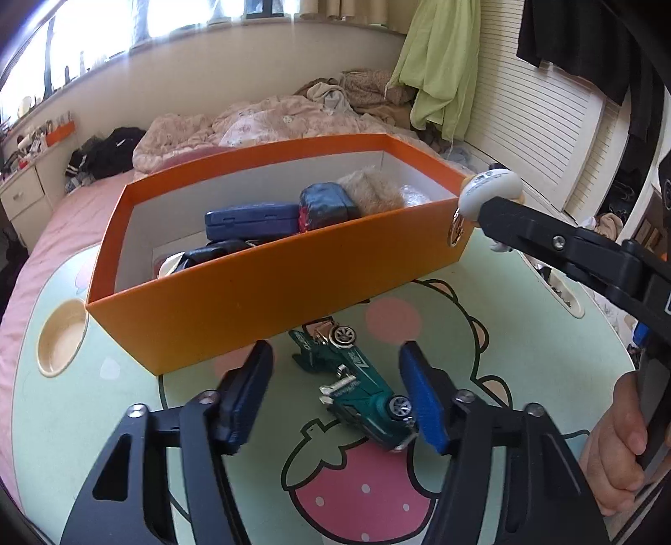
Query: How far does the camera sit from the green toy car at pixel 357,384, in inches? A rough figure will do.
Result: Roughly 4 inches.
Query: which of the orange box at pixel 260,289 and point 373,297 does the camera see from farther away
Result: Farther: point 373,297
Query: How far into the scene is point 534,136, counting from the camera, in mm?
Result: 597 millimeters from the camera.
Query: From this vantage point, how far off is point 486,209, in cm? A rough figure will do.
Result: Around 10 centimeters.
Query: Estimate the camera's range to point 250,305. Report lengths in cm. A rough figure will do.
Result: 12 centimeters or so.
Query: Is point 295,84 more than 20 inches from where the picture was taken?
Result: yes
